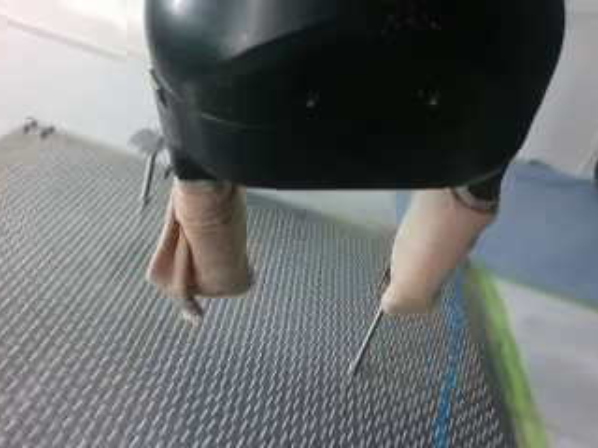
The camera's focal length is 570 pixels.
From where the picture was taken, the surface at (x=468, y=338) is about eight hundred fourteen millimetres away.
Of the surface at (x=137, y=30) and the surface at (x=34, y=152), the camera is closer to the surface at (x=34, y=152).
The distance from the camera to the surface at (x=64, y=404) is five hundred six millimetres.
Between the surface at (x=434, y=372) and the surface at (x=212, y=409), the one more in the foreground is the surface at (x=212, y=409).
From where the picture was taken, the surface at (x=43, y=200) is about seven hundred eighty-three millimetres away.
